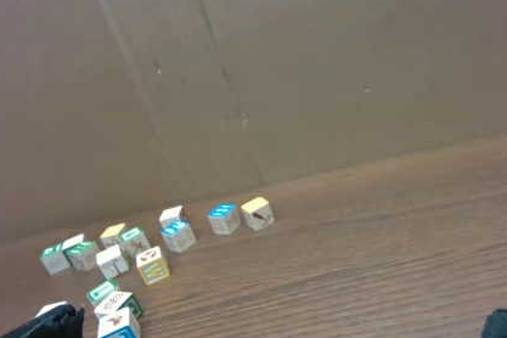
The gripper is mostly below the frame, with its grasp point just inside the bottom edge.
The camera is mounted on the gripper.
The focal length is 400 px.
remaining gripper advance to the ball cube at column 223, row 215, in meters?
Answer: 0.389 m
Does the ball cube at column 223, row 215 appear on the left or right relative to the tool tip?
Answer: left
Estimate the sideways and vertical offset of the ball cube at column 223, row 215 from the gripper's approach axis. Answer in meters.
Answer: left by 0.098 m, then down by 0.187 m
